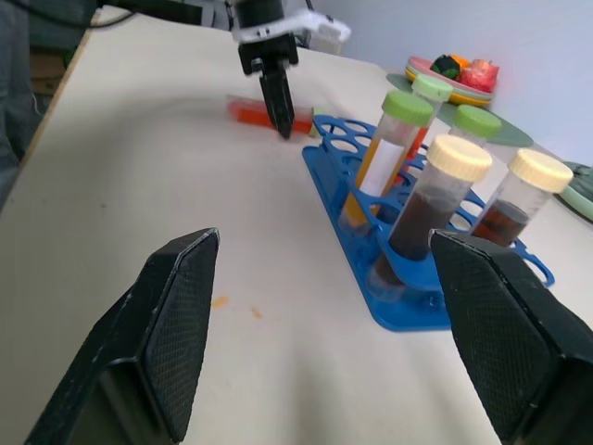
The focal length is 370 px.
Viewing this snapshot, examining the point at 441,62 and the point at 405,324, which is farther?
the point at 441,62

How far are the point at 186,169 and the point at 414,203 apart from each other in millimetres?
204

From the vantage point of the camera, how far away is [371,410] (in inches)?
7.59

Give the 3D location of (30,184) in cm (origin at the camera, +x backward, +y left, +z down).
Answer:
(-26.9, 19.3, -2.8)

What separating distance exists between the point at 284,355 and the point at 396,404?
6.6 cm

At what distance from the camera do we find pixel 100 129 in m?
0.35

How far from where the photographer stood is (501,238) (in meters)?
0.25

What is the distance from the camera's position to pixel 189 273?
3.04 inches

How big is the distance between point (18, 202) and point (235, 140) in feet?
0.68

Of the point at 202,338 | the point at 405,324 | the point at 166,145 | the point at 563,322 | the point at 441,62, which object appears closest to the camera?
the point at 563,322

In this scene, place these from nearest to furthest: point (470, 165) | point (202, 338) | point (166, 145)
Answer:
point (202, 338), point (470, 165), point (166, 145)

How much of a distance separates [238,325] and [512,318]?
170mm

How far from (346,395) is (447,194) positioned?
124 millimetres

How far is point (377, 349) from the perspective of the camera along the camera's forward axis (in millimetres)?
227

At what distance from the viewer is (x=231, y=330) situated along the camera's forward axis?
21.0 centimetres

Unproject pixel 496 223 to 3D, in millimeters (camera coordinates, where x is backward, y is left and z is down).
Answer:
(-243, -138, 2)

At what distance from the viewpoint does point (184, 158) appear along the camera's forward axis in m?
0.34

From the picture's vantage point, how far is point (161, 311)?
0.208ft

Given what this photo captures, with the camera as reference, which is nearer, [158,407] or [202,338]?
[158,407]

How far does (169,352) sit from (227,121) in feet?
1.28

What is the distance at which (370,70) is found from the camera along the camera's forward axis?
832 mm

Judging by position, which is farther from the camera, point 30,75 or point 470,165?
point 30,75

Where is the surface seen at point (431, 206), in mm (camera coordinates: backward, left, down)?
(-212, -82, -9)
